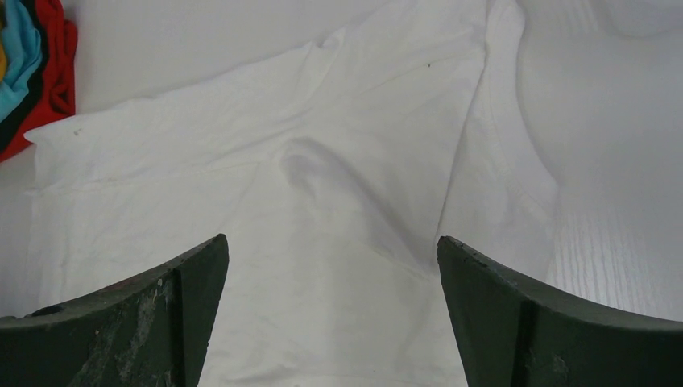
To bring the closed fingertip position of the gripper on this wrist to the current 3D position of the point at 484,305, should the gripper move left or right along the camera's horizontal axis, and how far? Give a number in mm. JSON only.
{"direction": "right", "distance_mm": 46}

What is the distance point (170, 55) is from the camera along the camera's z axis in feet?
1.424

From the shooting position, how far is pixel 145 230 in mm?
405

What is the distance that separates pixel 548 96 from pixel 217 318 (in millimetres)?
350

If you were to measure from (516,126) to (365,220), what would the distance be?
0.138m

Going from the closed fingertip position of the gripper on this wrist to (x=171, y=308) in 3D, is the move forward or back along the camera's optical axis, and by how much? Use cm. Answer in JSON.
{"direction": "back", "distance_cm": 5.1}

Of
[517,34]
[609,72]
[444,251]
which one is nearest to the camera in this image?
[444,251]

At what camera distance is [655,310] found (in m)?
0.212

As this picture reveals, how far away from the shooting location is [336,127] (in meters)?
0.321

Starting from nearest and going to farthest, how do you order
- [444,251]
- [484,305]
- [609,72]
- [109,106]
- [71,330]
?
[71,330], [484,305], [444,251], [609,72], [109,106]

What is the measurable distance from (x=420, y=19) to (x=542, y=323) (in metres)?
0.294

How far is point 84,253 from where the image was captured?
44.6 cm

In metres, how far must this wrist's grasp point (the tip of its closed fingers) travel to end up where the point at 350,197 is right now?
0.158

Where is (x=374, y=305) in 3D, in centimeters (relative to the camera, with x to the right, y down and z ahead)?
(2.6, 8.9, 28.3)

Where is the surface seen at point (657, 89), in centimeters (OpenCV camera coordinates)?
(20.9, -7.1, 22.8)

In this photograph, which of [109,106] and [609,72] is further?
[109,106]

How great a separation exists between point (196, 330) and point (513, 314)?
0.096 metres

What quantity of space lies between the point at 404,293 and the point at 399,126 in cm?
13.7

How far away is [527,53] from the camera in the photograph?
264 millimetres

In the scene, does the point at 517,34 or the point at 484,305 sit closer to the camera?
the point at 484,305

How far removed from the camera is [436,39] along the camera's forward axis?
29.5 centimetres

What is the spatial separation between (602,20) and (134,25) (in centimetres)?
53.7

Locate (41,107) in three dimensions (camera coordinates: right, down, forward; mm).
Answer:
(-417, -122, 478)

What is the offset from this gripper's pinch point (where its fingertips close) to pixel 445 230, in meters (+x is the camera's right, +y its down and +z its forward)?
(0.084, 0.006, 0.120)

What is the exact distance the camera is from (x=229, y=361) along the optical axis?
33.3 centimetres

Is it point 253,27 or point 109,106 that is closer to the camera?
point 253,27

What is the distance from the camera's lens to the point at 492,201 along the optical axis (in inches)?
10.19
